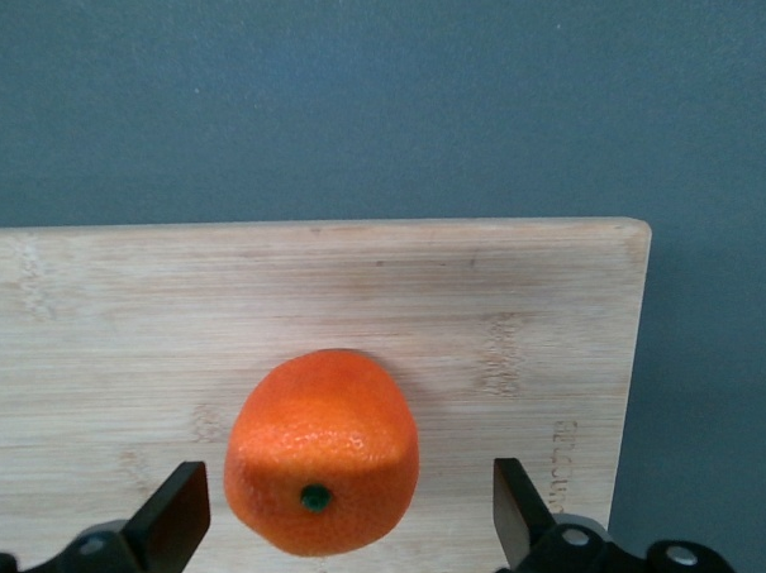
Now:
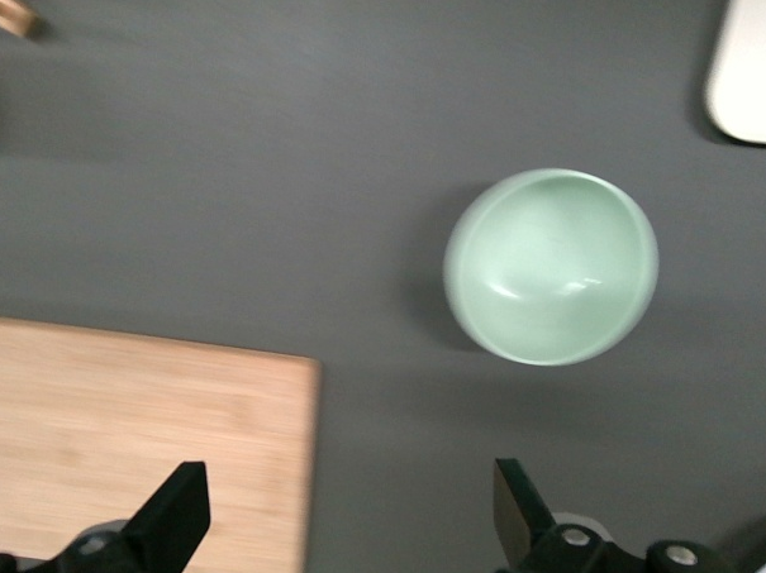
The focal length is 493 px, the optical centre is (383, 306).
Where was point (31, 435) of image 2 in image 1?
[54, 468]
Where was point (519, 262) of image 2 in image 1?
out of view
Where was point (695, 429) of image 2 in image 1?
out of view
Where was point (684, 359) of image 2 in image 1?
out of view
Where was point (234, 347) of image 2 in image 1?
[464, 217]
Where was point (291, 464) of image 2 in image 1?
[593, 445]
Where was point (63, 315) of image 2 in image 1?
[85, 201]
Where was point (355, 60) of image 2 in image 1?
out of view
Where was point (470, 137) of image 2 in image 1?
out of view
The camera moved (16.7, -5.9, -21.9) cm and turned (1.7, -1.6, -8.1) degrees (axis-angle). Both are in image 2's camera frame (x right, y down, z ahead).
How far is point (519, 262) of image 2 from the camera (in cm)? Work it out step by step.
Match in image 1: out of view, so can't triangulate
Depth by eye: about 37.5 cm
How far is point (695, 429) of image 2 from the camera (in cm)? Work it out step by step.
Match in image 1: out of view, so can't triangulate
Depth by eye: about 41.4 cm
